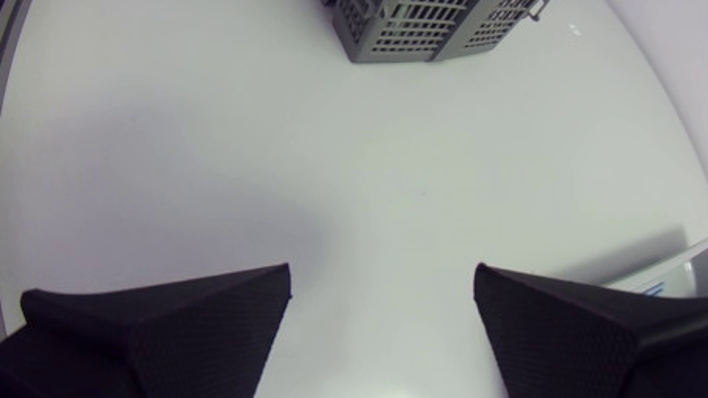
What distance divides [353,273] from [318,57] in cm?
14.6

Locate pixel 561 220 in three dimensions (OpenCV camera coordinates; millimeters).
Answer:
(162, 18, 246)

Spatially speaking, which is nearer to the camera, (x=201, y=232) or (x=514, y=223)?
(x=201, y=232)

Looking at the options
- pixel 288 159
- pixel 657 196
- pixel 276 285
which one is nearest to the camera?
pixel 276 285

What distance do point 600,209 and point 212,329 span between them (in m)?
0.322

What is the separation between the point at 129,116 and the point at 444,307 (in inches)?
8.60

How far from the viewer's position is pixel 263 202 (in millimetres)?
188

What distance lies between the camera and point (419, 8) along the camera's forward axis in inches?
7.62

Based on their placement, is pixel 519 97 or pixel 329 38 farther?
pixel 519 97

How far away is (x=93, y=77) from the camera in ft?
0.585

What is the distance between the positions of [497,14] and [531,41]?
14.1 cm

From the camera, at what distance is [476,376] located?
7.33 inches

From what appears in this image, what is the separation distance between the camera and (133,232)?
6.37 inches

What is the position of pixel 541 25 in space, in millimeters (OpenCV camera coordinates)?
(220, -206, 346)

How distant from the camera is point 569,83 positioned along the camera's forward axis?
12.53 inches

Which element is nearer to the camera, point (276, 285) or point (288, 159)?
point (276, 285)

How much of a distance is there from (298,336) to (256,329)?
0.292 ft

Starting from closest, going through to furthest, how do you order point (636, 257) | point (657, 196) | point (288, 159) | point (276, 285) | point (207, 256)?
point (276, 285) < point (207, 256) < point (288, 159) < point (636, 257) < point (657, 196)

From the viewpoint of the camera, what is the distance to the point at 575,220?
0.252 metres

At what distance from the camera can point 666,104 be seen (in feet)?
1.395

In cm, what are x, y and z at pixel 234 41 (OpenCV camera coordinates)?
(-8.4, -10.6, 21.7)

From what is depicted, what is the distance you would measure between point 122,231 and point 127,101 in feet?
0.265

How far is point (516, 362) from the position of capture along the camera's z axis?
0.076 metres
